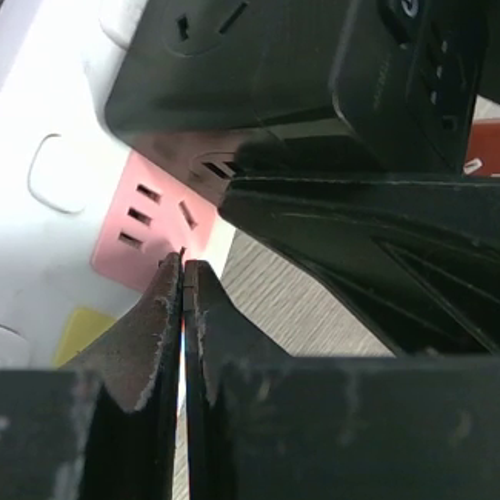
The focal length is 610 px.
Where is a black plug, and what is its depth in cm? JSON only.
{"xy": [311, 30], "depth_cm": 10.5}
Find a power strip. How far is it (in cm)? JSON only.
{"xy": [34, 228], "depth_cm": 12.7}
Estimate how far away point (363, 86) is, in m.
0.103
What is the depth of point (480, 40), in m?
0.141
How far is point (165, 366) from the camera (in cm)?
8.0
